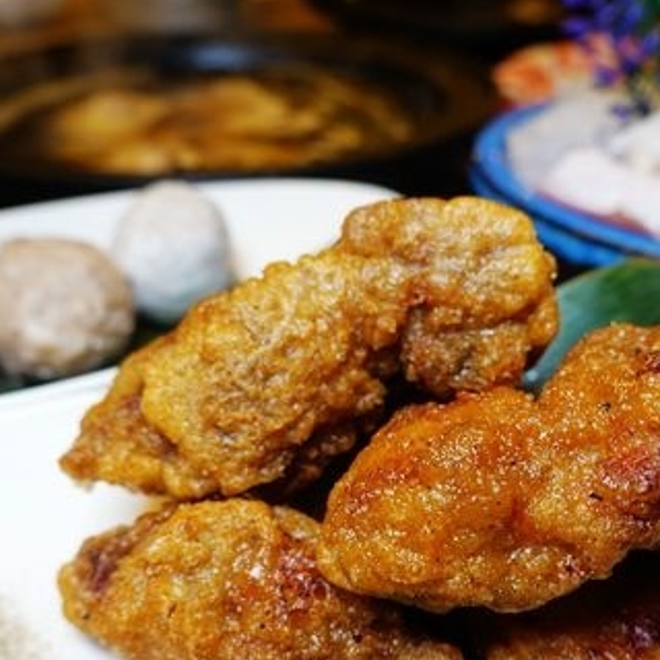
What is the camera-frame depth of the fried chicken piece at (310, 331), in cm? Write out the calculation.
Edge pixels: (68, 475), (542, 246)
True size across the line of sight ≈ 12.1 cm
Size in the image = √((542 - 68)² + (475 - 246)²) = 526 px
Focal length ≈ 890 px
Depth = focal length · true size / size in the image = 890 · 12.1 / 526 = 20.5 cm
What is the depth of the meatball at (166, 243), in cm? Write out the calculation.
Edge pixels: (146, 188), (199, 301)
True size across the line of sight ≈ 4.1 cm
Size in the image = √((199 - 146)² + (301 - 188)²) = 125 px
Depth = focal length · true size / size in the image = 890 · 4.1 / 125 = 29.2 cm
